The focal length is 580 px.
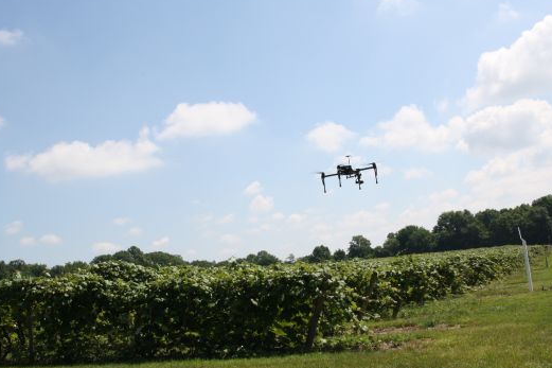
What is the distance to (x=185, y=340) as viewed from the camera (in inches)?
476

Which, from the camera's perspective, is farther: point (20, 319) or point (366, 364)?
point (20, 319)

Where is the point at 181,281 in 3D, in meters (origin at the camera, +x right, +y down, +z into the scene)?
(-1.97, 2.06, 12.17)

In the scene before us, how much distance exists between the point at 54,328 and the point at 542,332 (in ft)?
33.6

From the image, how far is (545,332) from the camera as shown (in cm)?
973

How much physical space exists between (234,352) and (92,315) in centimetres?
363

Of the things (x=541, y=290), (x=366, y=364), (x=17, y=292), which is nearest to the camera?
(x=366, y=364)

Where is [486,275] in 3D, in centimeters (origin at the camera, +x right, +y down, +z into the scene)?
(1209, 522, 3206)

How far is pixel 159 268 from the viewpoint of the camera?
13.8 metres

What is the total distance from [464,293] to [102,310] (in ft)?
56.5

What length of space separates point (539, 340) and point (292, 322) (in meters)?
4.78

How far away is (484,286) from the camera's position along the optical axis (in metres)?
28.5

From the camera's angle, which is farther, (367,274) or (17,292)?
(367,274)

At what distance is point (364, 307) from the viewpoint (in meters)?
15.9

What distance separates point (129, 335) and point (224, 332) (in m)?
2.17

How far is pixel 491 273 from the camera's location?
32893mm

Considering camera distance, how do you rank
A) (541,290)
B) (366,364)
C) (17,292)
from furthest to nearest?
1. (541,290)
2. (17,292)
3. (366,364)

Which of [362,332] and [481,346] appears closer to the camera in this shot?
[481,346]

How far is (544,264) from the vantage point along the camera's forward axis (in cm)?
4945

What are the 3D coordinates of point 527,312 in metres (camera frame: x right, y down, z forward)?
(5.98, 3.05, 13.21)

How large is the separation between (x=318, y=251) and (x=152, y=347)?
94.4 feet

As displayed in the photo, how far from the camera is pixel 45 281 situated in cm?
1333

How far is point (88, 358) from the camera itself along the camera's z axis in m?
12.6
